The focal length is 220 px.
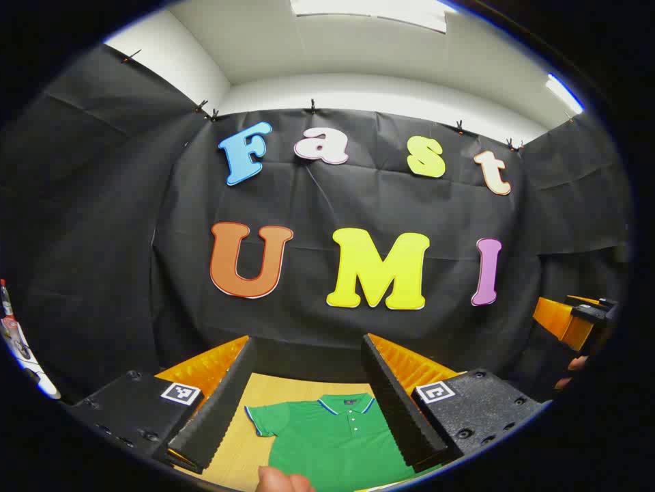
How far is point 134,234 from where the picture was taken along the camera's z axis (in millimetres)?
574

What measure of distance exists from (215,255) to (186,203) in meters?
0.294

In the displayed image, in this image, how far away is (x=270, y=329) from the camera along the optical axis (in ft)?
2.116

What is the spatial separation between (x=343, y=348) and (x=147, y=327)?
2.425 ft

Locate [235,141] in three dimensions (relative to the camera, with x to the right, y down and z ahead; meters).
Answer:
(-0.438, -0.580, 0.879)

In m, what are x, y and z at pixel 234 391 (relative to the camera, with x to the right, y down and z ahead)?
(-0.047, 0.087, 0.082)

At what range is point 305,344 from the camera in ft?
2.073

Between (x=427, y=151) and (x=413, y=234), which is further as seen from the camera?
(x=427, y=151)

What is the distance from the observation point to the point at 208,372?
0.082 metres

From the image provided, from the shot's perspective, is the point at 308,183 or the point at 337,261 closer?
the point at 337,261

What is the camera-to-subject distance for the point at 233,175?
82.5 cm

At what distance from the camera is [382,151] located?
84.7 cm

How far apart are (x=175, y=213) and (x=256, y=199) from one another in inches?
13.90

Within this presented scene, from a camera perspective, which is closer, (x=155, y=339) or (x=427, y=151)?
(x=155, y=339)

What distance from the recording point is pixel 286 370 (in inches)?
24.30

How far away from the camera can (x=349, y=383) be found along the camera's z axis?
2.017ft

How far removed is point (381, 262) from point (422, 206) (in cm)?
29.9

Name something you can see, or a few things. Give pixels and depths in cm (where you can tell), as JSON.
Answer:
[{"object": "green polo shirt", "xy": [332, 438]}, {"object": "bottle", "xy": [4, 301]}, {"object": "wooden table", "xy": [260, 390], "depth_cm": 51.1}, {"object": "black cloth wall", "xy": [353, 321], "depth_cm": 64.5}]
